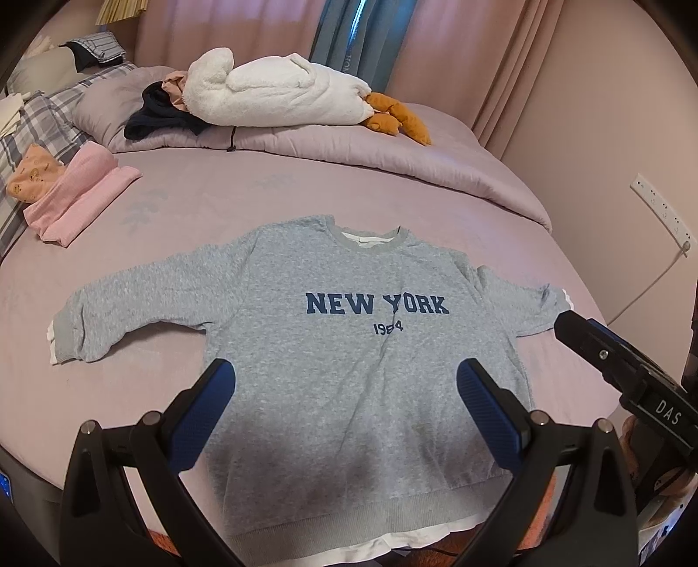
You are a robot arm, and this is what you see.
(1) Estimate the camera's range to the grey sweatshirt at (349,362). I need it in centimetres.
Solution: About 29.8 cm
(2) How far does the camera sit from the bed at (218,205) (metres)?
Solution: About 0.427 m
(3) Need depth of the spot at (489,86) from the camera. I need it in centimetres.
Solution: About 104.6 cm
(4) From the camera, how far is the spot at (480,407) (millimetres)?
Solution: About 86 mm
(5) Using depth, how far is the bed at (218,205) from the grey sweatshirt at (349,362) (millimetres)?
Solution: About 355 mm
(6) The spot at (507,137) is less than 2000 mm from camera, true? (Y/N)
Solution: Y
